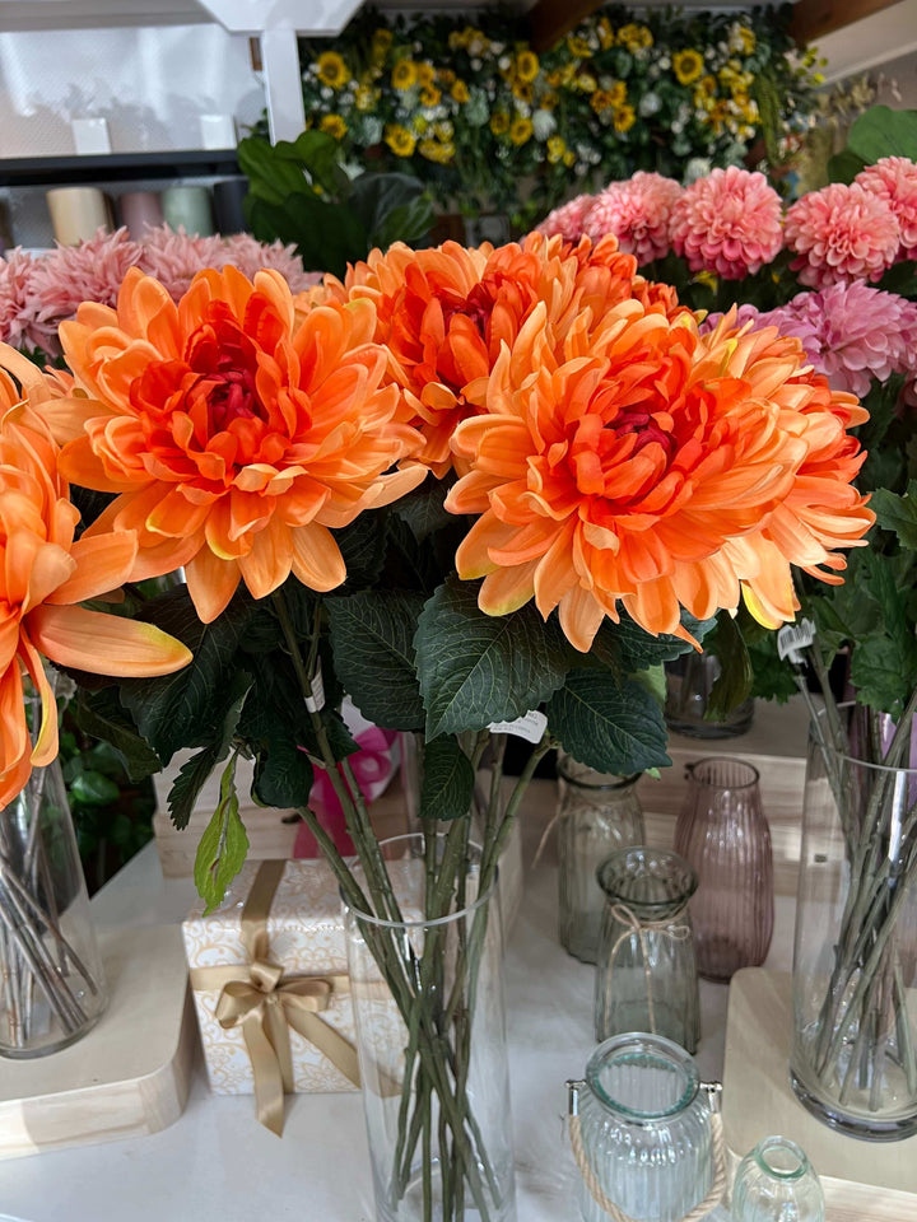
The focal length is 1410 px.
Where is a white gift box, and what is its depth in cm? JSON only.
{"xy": [289, 950], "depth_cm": 93.5}
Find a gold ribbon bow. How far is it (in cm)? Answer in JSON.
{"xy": [275, 1004], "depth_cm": 92.9}
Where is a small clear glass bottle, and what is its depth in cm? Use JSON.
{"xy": [646, 947], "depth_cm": 92.8}
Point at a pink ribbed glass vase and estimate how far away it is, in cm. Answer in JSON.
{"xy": [726, 864], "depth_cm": 100.5}
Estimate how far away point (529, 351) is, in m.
0.613
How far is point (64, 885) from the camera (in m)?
0.951
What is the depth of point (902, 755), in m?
0.812
